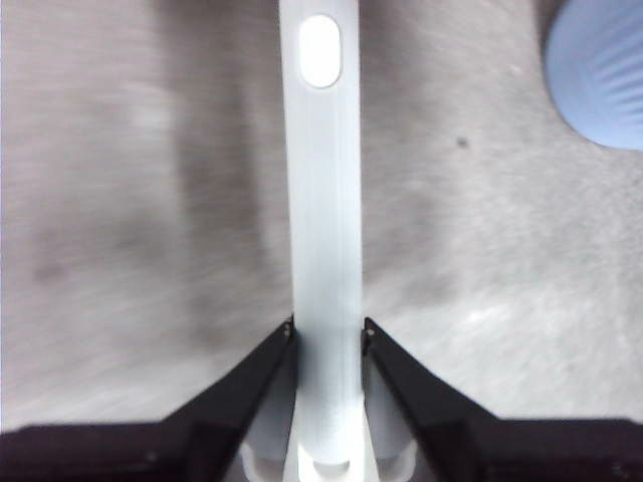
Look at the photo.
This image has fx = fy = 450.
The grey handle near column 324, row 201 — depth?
about 10.7 cm
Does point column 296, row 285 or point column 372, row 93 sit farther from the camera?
point column 372, row 93
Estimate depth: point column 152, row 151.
about 15.0 cm
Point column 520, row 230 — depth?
about 15.7 cm
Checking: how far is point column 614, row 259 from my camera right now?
about 15.9 cm
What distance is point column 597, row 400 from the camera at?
about 16.5 cm
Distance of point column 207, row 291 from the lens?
about 15.5 cm
